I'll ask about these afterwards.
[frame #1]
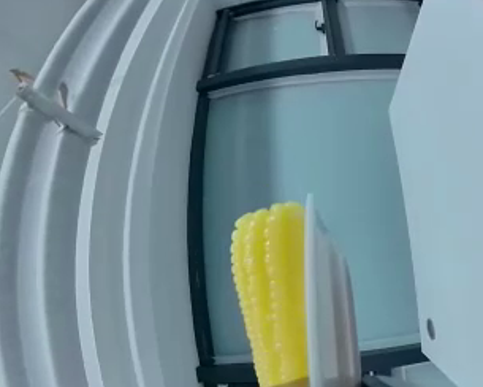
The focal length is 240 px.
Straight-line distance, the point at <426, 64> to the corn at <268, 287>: 0.595 metres.
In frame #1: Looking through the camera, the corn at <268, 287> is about 0.104 metres away.
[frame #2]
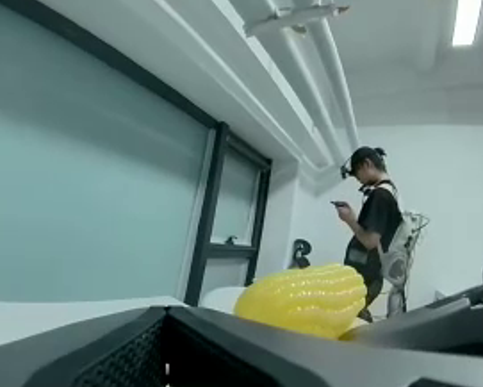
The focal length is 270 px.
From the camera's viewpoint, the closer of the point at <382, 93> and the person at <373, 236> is the person at <373, 236>.
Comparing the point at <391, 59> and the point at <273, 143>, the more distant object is the point at <391, 59>.
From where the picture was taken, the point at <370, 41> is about 2.753 metres away.
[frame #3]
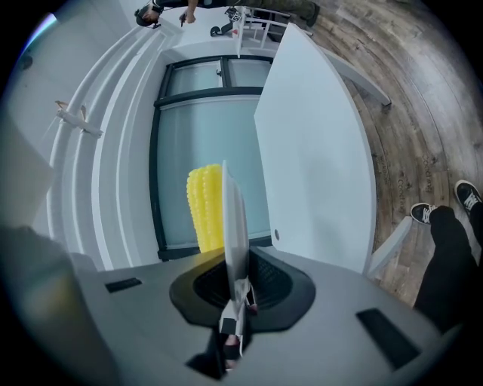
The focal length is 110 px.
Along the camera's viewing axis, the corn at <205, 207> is 0.103 metres out.
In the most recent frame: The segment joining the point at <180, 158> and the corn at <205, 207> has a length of 1.126 metres.
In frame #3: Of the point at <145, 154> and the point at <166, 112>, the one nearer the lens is the point at <145, 154>.
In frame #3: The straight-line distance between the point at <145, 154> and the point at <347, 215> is 1.359 metres.
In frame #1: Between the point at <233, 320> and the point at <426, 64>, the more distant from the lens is the point at <233, 320>.
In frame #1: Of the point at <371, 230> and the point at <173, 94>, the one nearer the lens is the point at <371, 230>.
